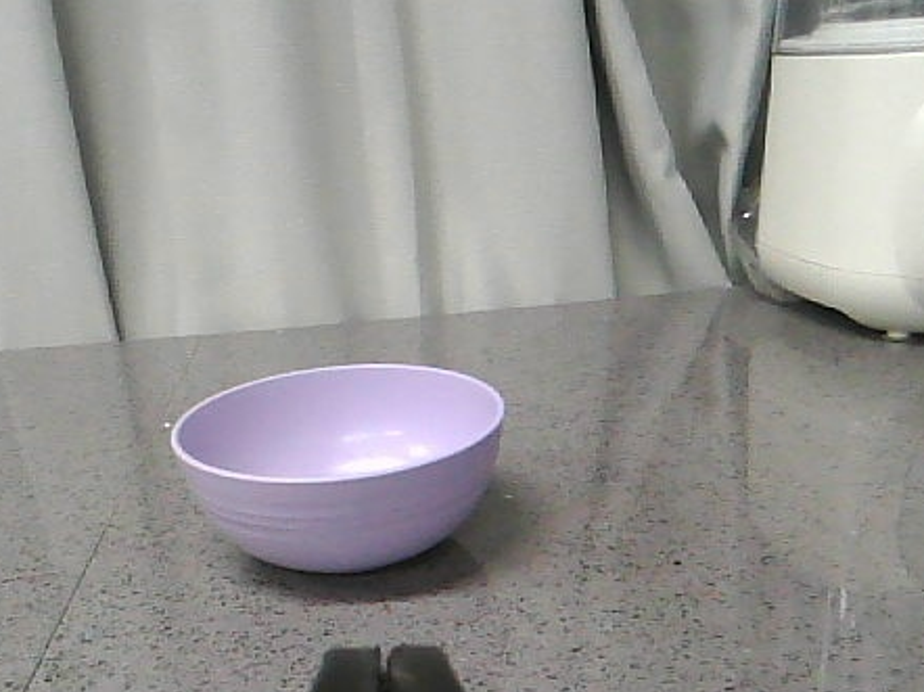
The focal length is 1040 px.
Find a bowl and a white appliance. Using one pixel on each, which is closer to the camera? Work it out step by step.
Bowl: at (379, 486), depth ≈ 36.0 cm
White appliance: at (910, 141), depth ≈ 57.4 cm
Comparison: 36.0 < 57.4
Closer: bowl
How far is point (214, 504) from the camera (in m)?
0.389
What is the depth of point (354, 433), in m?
0.476
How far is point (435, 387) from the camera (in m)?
0.460
